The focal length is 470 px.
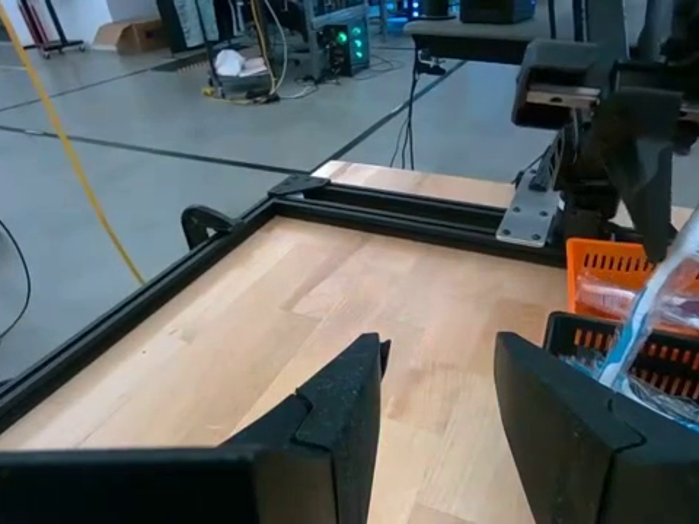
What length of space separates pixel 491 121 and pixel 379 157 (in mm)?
928

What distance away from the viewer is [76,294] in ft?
6.620

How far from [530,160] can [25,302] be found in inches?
100.11

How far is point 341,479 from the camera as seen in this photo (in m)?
0.065

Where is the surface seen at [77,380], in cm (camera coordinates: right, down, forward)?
(-21.8, 9.6, 39.7)

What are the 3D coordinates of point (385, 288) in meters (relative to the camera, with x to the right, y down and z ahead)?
(0.036, 0.026, 0.458)

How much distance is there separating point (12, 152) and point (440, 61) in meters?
3.641

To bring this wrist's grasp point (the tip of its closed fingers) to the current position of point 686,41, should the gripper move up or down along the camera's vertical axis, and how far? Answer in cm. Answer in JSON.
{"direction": "up", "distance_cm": 12.1}

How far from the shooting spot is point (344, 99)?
400.4 centimetres

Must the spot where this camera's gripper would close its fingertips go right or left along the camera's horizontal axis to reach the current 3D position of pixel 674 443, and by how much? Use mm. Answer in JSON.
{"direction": "right", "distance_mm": 21}

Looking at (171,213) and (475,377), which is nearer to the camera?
(475,377)

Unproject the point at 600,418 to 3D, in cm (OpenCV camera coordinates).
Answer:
(3.5, 2.2, 6.3)

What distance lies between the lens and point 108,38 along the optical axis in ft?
19.352

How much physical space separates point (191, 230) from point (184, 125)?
11.514 ft

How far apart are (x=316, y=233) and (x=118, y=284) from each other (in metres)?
1.758

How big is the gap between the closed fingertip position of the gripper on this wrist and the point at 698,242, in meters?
0.161

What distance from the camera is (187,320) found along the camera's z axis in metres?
0.447

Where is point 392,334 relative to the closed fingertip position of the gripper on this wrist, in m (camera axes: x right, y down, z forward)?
(0.018, 0.042, 0.298)

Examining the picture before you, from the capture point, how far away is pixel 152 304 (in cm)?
46.3

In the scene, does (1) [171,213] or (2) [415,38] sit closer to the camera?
(2) [415,38]

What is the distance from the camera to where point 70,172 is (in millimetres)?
3161

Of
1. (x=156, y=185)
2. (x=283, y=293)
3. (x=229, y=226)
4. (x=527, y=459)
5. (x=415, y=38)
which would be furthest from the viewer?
(x=156, y=185)

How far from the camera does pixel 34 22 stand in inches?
241.92

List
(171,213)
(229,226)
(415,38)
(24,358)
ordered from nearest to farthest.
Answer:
(229,226) < (415,38) < (24,358) < (171,213)

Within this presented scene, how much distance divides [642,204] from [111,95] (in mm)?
5376

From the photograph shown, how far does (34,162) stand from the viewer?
3364 mm

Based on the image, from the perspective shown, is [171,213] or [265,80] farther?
[265,80]
